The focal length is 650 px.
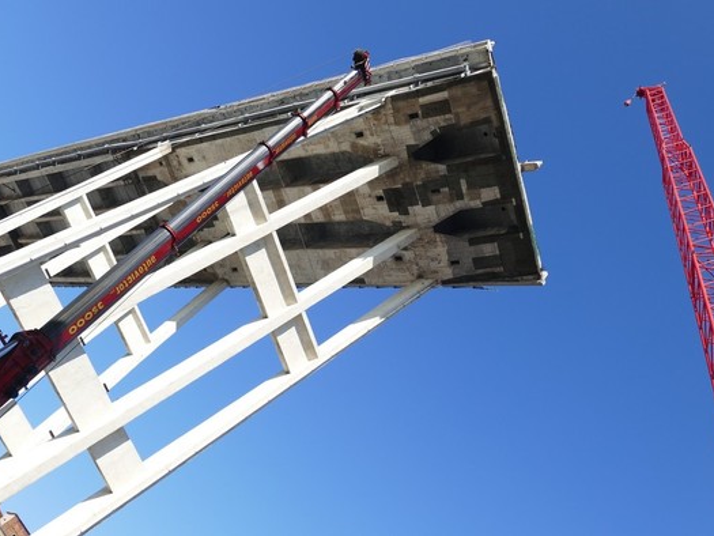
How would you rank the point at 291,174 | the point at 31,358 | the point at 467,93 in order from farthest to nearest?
the point at 291,174 → the point at 467,93 → the point at 31,358

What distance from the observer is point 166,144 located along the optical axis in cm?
1892

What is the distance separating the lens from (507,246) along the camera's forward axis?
58.0 feet

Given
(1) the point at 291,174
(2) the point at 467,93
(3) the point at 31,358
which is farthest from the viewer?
(1) the point at 291,174

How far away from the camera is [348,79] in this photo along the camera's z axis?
17252 mm

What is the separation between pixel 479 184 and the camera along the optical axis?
55.0 ft

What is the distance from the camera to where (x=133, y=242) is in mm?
24215

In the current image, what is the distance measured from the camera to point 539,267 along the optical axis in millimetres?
17723

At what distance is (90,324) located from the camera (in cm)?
1019

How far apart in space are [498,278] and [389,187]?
4.07m

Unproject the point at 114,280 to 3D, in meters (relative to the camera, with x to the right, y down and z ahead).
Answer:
(-3.90, 0.21, 10.59)

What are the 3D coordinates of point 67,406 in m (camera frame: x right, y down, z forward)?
(-4.74, 2.26, 10.79)

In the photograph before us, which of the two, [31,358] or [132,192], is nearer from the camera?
[31,358]

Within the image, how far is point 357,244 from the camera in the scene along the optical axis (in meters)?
19.1

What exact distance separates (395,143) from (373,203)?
2057 millimetres

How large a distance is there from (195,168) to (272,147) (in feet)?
18.8

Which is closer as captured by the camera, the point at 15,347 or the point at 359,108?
the point at 15,347

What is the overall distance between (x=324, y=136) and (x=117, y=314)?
743 centimetres

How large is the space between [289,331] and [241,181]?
3443 millimetres

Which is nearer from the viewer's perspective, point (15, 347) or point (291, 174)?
point (15, 347)

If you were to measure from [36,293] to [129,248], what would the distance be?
14.5 m

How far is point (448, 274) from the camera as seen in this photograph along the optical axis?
733 inches

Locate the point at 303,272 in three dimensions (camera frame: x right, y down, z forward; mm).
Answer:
(-1714, 153, 21151)
